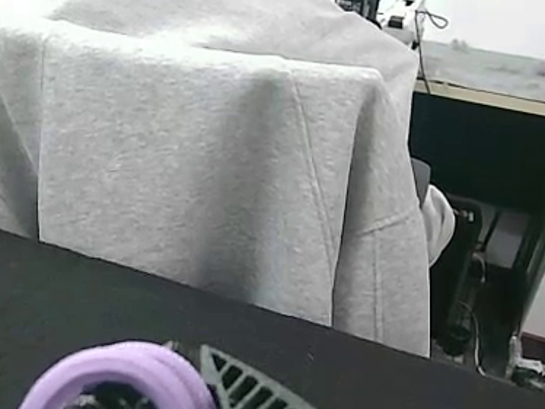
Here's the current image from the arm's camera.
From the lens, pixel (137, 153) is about 51.9 cm away.
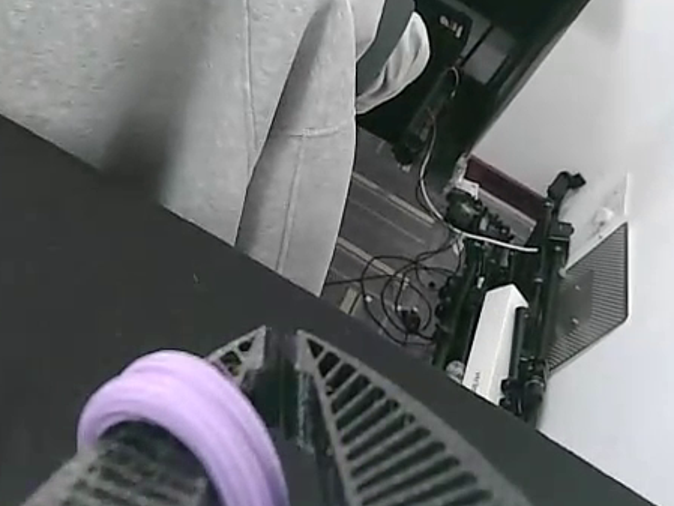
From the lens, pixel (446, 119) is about 184.0 cm away.
